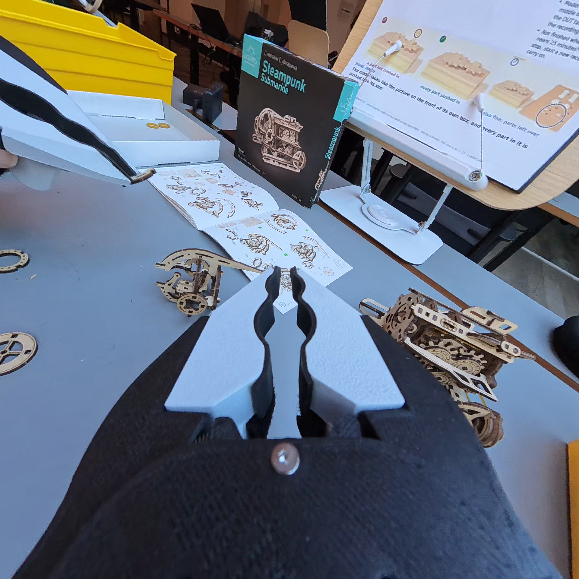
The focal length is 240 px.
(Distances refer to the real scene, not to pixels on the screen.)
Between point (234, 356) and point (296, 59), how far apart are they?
15.71 inches

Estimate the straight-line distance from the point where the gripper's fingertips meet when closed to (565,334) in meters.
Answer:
0.428

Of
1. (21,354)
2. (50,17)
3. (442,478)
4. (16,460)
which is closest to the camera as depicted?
(442,478)

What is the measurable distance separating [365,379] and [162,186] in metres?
0.364

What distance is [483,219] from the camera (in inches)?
40.58

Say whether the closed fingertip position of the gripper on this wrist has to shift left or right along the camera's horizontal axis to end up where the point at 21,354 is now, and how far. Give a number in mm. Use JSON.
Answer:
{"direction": "left", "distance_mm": 170}

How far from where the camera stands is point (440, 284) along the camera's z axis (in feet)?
1.208

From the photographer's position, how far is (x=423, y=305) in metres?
0.196

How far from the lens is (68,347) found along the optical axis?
16.9 centimetres

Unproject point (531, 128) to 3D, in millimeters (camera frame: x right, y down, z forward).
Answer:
(259, -173, 260)

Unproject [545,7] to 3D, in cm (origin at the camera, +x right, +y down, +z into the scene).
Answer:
(25.7, -28.3, 24.4)

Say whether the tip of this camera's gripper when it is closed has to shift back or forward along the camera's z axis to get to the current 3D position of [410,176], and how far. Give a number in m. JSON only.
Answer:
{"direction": "forward", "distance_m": 0.930}

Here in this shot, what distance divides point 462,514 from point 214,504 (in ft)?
0.145

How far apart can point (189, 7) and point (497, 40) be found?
6555 millimetres

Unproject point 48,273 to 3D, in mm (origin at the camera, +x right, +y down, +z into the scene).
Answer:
(-200, -13, 201)

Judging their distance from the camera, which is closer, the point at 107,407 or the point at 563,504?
the point at 107,407

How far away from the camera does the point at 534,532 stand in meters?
0.174

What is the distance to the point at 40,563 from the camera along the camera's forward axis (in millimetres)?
41

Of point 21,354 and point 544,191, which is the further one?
point 544,191

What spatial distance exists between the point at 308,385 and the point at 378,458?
0.083 feet

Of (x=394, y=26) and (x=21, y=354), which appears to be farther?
(x=394, y=26)

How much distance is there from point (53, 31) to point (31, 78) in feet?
1.078

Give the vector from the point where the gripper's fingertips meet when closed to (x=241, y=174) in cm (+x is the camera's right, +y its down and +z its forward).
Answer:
(-8.3, -18.8, 27.4)

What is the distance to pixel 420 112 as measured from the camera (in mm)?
310

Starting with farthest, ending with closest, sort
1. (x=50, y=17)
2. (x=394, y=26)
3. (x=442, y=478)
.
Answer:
(x=50, y=17) → (x=394, y=26) → (x=442, y=478)

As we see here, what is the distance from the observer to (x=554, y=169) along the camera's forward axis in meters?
0.255

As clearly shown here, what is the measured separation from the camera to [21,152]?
0.494 feet
